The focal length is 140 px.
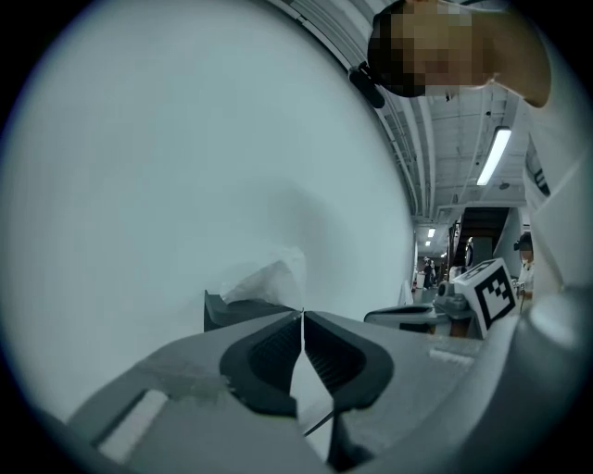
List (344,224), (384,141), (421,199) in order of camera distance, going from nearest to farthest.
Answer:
(344,224) → (384,141) → (421,199)

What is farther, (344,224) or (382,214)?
(382,214)

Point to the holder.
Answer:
(232,311)

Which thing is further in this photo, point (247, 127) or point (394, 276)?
point (394, 276)

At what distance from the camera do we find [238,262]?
0.875 ft

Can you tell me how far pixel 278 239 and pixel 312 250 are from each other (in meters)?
0.134

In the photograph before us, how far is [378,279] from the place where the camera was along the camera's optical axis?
927 mm

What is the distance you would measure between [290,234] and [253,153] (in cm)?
21.8

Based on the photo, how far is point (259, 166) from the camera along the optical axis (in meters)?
0.295

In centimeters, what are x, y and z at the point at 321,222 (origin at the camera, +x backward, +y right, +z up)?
(-45.4, 7.5, 5.1)

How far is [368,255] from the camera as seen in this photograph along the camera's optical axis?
762mm

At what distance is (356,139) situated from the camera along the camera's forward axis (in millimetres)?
701

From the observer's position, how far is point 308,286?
1.359 feet

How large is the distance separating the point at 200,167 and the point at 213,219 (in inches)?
4.02

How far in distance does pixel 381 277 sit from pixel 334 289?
0.688 meters

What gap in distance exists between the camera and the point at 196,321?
0.203 m

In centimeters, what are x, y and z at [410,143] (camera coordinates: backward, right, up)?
(-126.1, 136.9, 116.7)

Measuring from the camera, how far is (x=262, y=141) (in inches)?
11.63
